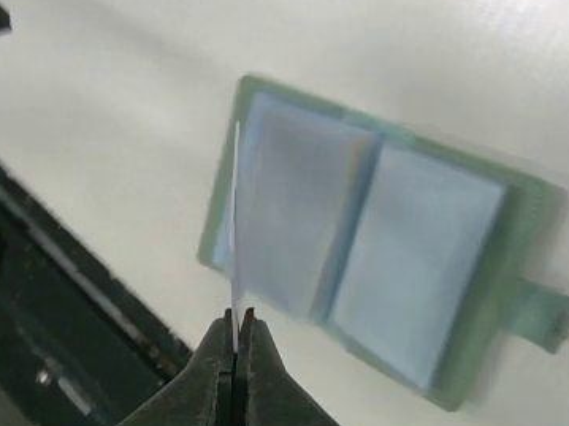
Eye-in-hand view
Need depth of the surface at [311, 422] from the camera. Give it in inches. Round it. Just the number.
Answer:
3
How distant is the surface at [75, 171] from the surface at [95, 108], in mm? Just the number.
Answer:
46
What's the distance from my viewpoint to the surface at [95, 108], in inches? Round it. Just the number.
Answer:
15
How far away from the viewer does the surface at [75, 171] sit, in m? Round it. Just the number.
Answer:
0.40
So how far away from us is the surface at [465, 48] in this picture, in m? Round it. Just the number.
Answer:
0.26
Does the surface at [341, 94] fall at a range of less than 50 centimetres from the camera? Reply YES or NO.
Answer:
YES
